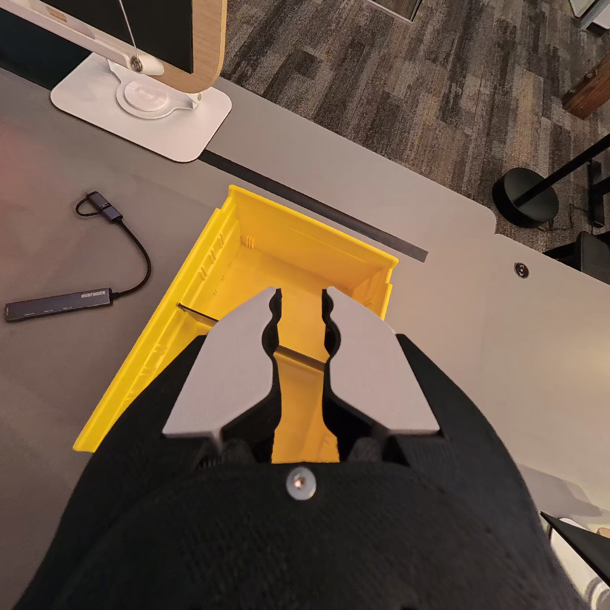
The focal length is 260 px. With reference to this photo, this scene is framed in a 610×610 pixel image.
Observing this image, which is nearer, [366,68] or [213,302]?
[213,302]

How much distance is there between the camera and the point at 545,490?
400 millimetres

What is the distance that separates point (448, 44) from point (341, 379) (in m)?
2.874

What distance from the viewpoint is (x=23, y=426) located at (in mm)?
274

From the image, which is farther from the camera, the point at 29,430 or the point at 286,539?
the point at 29,430

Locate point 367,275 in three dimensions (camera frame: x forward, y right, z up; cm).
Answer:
(34.4, 8.4, 4.0)

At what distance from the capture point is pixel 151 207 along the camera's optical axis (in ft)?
1.204

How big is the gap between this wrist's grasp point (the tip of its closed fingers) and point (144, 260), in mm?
298

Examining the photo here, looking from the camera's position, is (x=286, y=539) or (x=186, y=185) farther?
(x=186, y=185)

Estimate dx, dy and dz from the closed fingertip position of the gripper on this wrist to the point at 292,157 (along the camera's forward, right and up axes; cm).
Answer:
(29.5, -2.0, 24.7)

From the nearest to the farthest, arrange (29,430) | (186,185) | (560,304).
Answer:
(29,430) < (186,185) < (560,304)

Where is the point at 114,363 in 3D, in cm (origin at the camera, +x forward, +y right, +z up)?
(30.6, -22.8, -7.0)

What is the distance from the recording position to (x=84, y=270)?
0.327 metres

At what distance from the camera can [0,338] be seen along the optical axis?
29.0 cm

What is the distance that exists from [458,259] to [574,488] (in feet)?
1.343

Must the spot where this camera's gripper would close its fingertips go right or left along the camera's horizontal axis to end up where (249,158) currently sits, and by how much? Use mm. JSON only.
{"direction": "left", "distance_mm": 90}

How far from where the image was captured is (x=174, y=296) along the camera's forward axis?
0.248 meters

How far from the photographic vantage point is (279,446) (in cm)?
31.6

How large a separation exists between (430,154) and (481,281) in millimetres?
1461

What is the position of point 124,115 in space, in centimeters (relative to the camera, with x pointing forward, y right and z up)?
(39.2, -27.7, 29.1)

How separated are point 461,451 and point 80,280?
41.9cm

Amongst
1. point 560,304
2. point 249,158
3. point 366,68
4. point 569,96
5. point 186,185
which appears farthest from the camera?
point 569,96

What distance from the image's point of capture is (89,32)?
0.252 m

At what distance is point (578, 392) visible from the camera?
1.510ft

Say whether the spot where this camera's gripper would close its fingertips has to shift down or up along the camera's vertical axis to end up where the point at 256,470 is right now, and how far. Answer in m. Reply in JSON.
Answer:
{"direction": "down", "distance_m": 0.040}

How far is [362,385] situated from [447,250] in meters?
0.461

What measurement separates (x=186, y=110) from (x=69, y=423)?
47.3 cm
